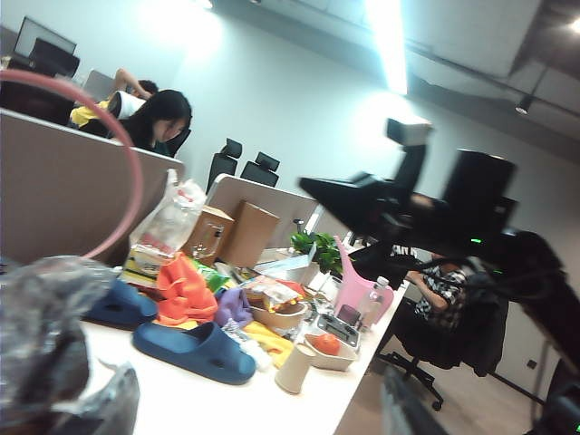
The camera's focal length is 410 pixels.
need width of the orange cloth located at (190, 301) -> 12.2 centimeters
